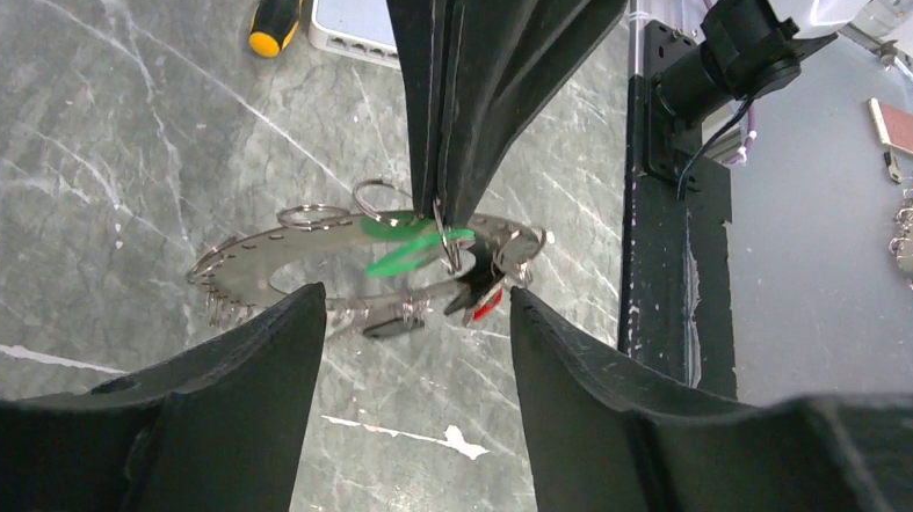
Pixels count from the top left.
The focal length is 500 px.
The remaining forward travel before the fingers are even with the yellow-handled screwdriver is 0.27 meters.
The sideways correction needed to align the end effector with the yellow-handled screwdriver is 0.11 meters to the left.
